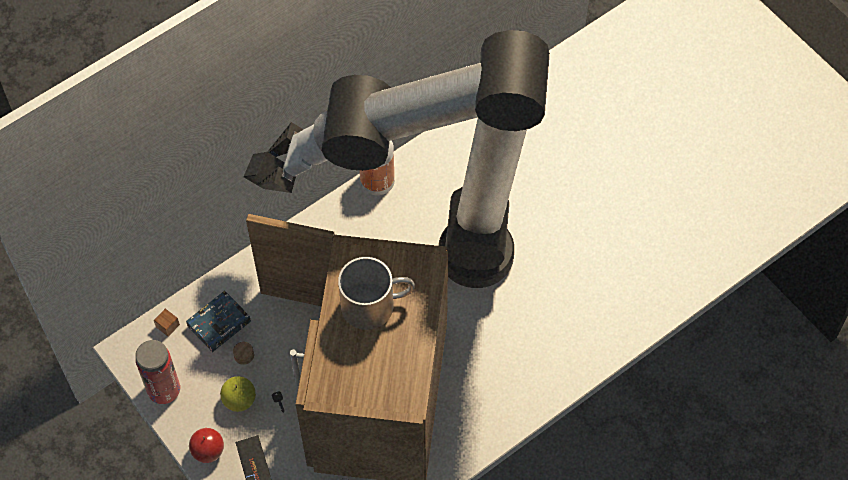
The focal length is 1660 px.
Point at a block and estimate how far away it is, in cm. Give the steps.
Position in the image: (261, 166)
Opposite edges: (256, 184), (271, 154)
Size in pixels = sqrt((271 - 256)^2 + (184 - 154)^2) = 34 px
Physical size ≈ 5.8 cm
Depth = focal length * physical size / size in pixels = 1660 * 5.8 / 34 = 283.2 cm
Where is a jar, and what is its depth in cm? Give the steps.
Position in the image: (157, 372)
Opposite edges: (141, 377), (173, 366)
Size in pixels = sqrt((173 - 141)^2 + (377 - 366)^2) = 34 px
Physical size ≈ 5.8 cm
Depth = focal length * physical size / size in pixels = 1660 * 5.8 / 34 = 283.2 cm
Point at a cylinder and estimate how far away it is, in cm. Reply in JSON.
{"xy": [243, 353], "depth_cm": 301.4}
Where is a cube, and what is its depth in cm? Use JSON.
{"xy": [166, 322], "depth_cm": 303.3}
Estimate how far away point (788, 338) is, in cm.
399.9
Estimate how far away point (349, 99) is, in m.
2.702
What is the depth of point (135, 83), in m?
3.124
